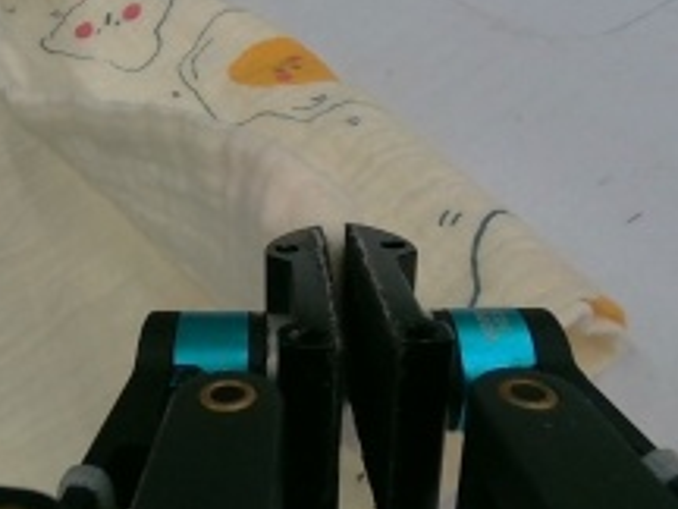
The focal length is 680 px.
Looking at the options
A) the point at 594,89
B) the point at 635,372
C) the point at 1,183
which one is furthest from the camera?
the point at 1,183

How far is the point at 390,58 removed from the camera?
0.807 ft

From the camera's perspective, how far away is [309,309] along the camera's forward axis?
3.43 inches

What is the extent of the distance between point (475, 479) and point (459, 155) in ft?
0.492

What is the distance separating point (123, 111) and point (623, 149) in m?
0.141

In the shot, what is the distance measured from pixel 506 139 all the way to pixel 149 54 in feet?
0.438

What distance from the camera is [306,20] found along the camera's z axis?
27.1cm

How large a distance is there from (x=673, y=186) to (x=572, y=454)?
149mm

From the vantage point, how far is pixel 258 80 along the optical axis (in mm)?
230

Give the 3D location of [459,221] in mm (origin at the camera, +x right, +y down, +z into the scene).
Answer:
(31, -9, 186)

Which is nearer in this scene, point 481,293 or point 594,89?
point 481,293

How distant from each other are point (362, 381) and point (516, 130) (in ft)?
0.459

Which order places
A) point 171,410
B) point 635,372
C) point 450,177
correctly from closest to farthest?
point 171,410, point 635,372, point 450,177

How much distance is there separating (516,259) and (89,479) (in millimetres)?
133

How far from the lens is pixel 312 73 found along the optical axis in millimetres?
228

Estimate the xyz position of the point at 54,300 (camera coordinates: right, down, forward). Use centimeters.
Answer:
(-8.8, 1.4, 20.2)

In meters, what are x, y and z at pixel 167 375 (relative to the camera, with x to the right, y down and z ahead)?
(-0.020, 0.014, 0.079)

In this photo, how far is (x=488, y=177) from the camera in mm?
203

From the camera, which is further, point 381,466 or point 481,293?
point 481,293

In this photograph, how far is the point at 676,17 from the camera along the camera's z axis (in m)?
0.234

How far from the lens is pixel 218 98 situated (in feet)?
0.754

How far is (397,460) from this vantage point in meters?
0.083
